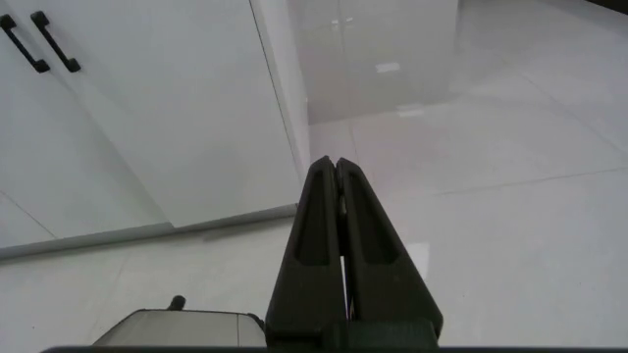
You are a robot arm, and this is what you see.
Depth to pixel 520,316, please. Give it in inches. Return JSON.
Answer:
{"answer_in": 26.4}
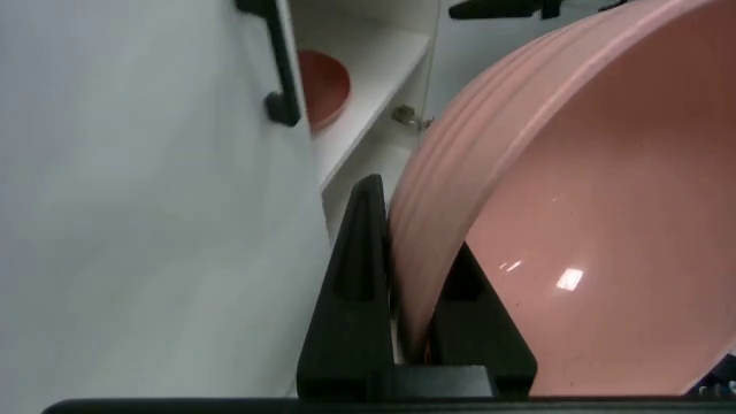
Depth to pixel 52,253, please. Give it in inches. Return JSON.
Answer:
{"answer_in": 5.8}
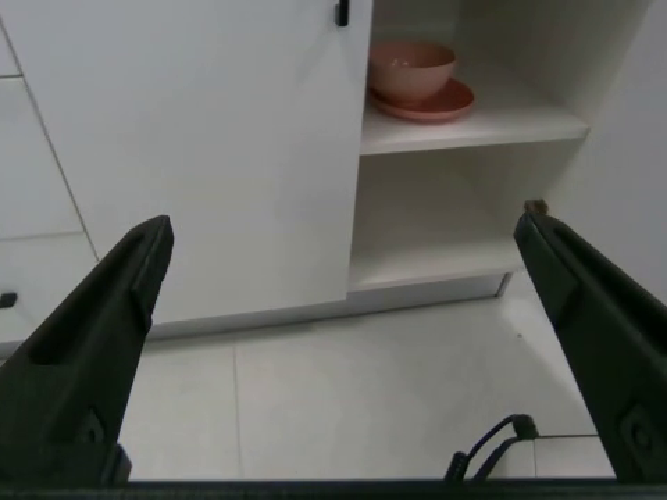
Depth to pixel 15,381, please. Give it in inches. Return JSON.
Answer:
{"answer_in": 2.9}
